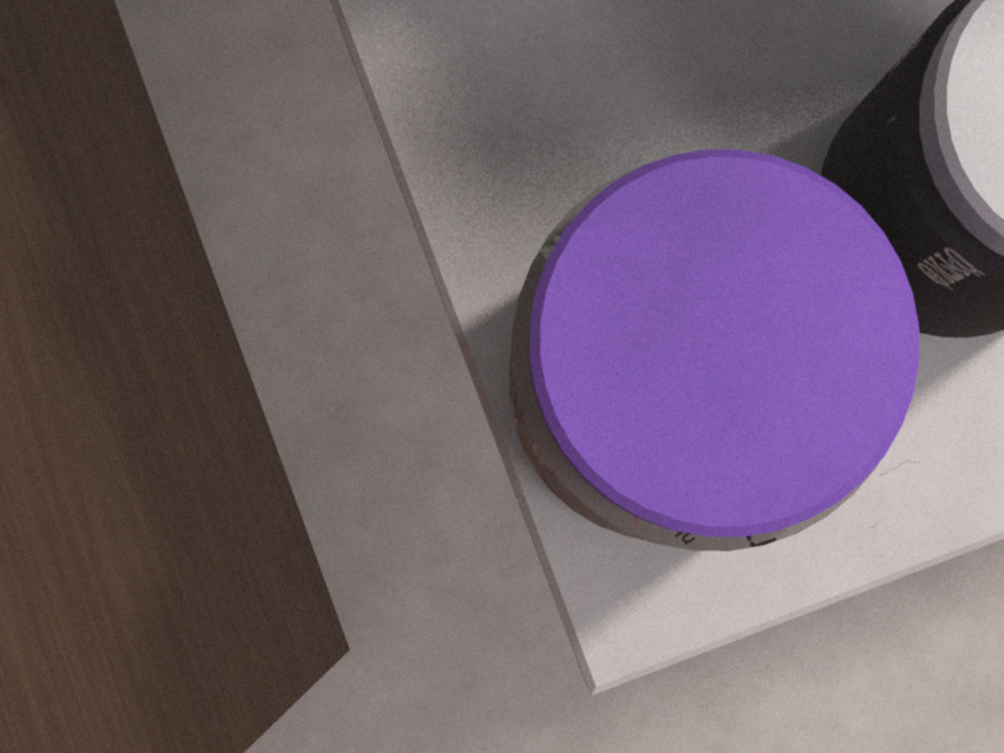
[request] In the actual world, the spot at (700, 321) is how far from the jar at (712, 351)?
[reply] 0.006 metres
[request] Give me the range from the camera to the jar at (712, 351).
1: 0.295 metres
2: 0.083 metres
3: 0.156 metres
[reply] 1
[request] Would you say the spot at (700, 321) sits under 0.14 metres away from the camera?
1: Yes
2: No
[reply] 2
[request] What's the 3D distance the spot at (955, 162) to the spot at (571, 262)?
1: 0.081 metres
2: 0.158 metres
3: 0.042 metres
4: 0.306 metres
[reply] 1
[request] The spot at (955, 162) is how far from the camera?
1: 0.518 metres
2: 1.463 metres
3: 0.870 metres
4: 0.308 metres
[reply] 4
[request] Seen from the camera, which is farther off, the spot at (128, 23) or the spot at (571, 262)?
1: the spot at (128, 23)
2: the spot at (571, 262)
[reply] 1
